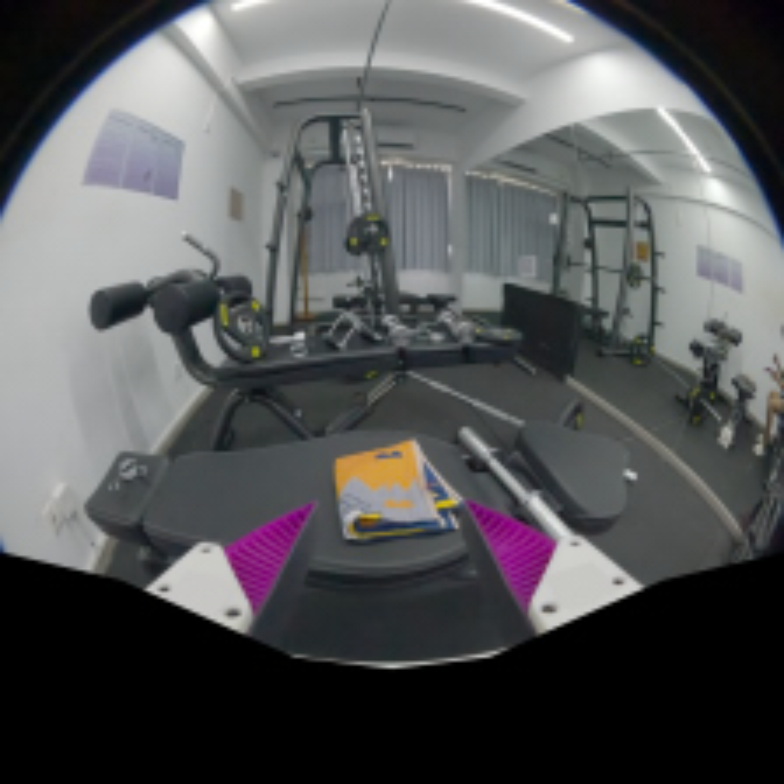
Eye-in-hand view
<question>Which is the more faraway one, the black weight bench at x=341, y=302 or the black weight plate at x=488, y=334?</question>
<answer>The black weight bench</answer>
